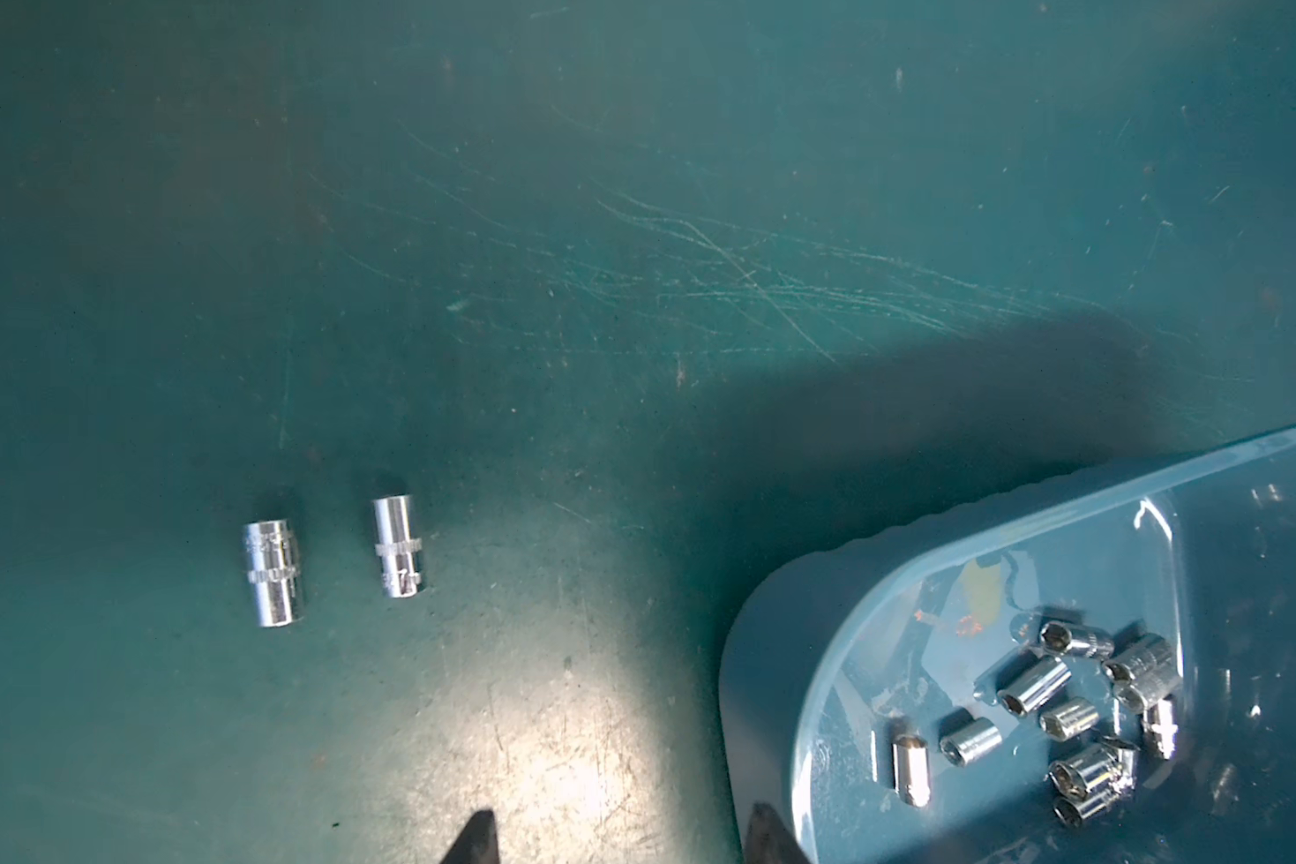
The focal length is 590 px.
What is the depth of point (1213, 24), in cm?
24.9
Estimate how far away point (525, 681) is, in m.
0.18
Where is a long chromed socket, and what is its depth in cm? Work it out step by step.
Location: (272, 544)
Edge pixels: (268, 521), (277, 626)
Apparent size = sqrt((277 - 268)^2 + (626 - 521)^2) = 105 px
Real size: about 2.5 cm
Distance from the camera = focal length * real size / apparent size = 590 * 2.5 / 105 = 14.0 cm
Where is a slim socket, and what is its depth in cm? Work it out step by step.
Location: (1042, 680)
Edge pixels: (1006, 709), (1065, 664)
Apparent size = sqrt((1065 - 1006)^2 + (709 - 664)^2) = 74 px
Real size: about 3.1 cm
Distance from the camera = focal length * real size / apparent size = 590 * 3.1 / 74 = 24.7 cm
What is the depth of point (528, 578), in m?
0.17
